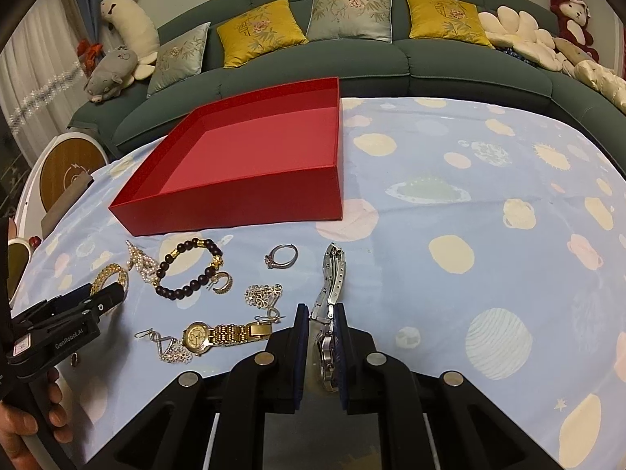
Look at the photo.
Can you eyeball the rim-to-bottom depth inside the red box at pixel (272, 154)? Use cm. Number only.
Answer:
5
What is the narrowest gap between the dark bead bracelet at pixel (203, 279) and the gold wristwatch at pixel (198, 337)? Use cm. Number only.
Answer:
3
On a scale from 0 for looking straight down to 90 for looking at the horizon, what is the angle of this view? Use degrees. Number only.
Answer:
41
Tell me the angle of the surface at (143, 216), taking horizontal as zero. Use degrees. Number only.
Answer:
89
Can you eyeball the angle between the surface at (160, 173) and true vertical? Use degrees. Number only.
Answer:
1
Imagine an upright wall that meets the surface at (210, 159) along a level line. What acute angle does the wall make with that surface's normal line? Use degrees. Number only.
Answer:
1
